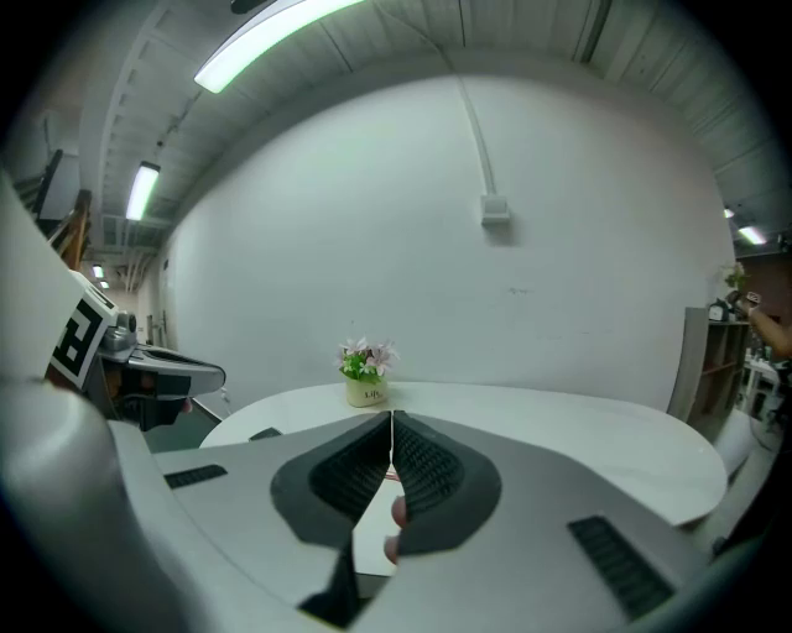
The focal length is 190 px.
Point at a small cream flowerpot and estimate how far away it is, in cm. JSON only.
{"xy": [365, 395], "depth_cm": 47.8}
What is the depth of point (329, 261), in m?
0.707
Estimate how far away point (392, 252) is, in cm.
63.2
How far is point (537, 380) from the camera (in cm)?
52.5
